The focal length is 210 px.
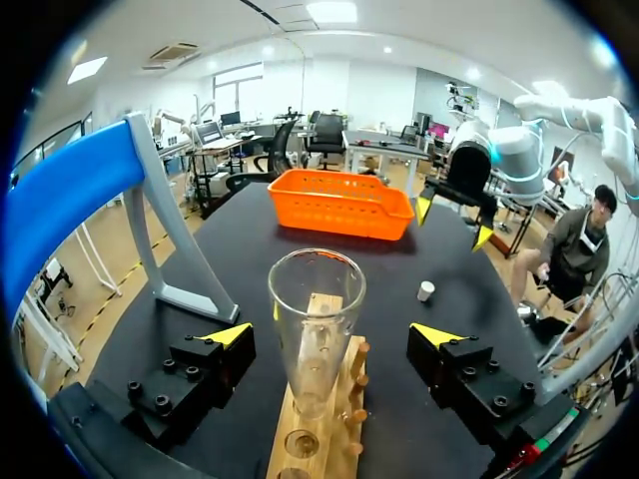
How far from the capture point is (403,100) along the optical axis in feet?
12.706

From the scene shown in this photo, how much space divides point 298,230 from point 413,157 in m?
1.503

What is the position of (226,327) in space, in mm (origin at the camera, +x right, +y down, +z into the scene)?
(-138, 104, 244)

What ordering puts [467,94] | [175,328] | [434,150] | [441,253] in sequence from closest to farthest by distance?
1. [175,328]
2. [441,253]
3. [467,94]
4. [434,150]

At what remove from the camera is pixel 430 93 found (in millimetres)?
3623

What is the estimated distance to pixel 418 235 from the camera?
1.508 ft

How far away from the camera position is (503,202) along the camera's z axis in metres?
2.166

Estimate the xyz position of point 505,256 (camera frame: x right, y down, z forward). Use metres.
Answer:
(1.880, 0.080, 1.699)

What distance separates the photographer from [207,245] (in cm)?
38.0

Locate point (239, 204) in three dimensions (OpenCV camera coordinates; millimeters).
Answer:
(-249, -124, 533)

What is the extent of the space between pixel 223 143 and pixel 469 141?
2.041m

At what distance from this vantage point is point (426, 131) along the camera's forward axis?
3.969 m

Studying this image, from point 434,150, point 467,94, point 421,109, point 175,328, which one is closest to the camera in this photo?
point 175,328

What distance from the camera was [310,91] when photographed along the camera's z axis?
3.963 meters

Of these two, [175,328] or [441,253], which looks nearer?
[175,328]

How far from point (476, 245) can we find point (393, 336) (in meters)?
0.167

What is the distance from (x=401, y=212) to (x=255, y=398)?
456mm

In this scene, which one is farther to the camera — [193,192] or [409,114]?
[409,114]

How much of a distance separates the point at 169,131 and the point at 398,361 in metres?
4.436

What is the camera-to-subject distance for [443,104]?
3710 mm

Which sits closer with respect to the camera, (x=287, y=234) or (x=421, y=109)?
(x=287, y=234)

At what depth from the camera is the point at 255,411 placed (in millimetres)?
163

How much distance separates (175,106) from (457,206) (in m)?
6.011
